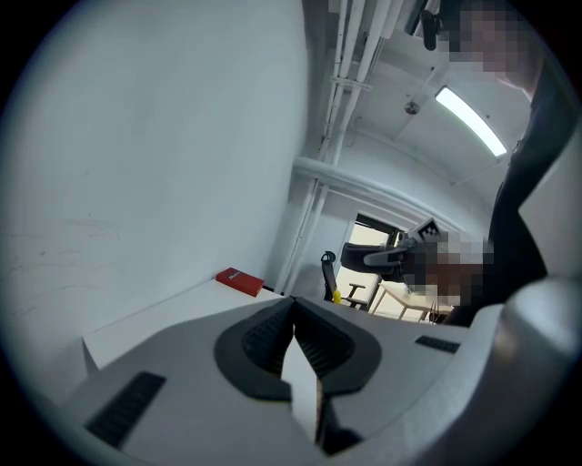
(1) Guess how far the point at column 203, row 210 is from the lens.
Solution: 0.504 m or so.
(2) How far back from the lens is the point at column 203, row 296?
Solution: Around 0.526 m.
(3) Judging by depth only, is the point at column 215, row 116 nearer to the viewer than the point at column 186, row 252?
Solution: yes
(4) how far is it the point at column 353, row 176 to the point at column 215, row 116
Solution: It comes to 1.652 m.
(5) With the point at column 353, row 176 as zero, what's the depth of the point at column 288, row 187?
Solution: By about 0.289 m.
